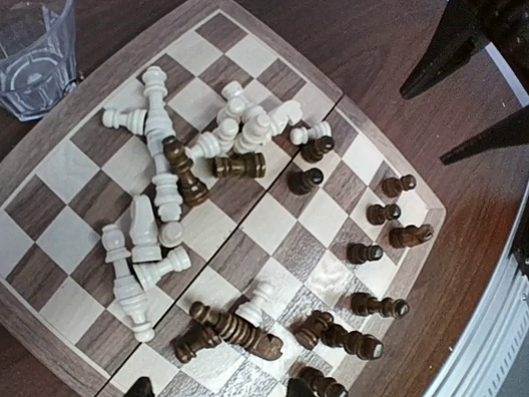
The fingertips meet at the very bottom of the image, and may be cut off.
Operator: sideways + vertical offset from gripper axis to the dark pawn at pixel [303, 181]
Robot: You'd move 52 mm right and 22 mm up.
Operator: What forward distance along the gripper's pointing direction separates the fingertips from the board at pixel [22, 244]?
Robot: 96 mm ahead.
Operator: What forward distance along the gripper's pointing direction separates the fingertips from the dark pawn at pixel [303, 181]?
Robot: 138 mm ahead.
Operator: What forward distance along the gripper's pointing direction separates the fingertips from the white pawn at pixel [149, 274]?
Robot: 90 mm ahead.
